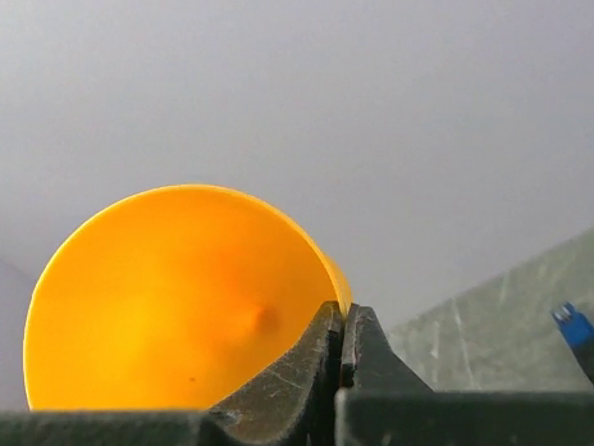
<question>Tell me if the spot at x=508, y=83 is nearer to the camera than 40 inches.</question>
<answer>yes</answer>
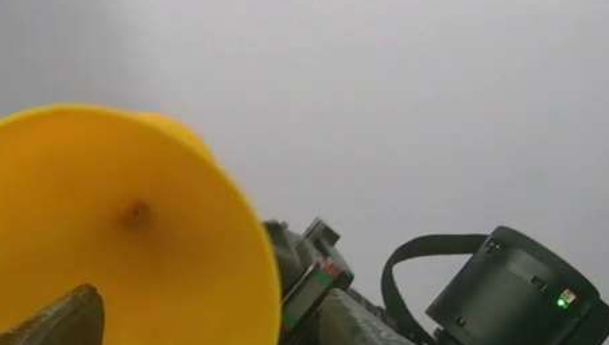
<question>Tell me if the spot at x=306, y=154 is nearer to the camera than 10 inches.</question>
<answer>no</answer>
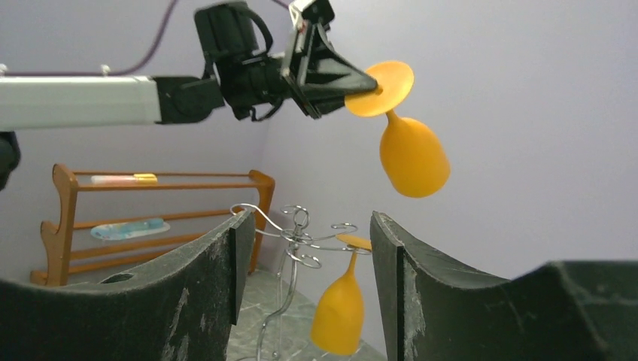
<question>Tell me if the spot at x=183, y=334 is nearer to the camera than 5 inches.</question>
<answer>yes</answer>
